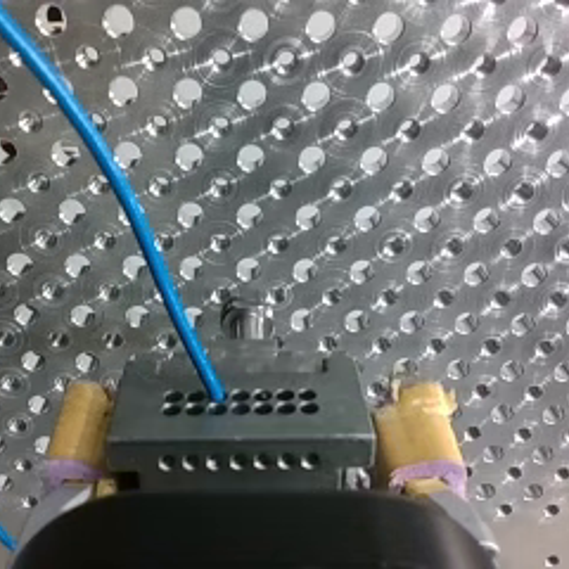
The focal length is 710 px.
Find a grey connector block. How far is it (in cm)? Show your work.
Position in the image: (240, 416)
Edge pixels: (114, 414), (368, 414)
Span in pixels = 368 - 114 = 254 px
Real span ≈ 4.4 cm
Depth = focal length * real span / span in pixels = 710 * 4.4 / 254 = 12.3 cm
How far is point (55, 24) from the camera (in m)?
0.214
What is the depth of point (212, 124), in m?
0.227
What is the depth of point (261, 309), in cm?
25.8
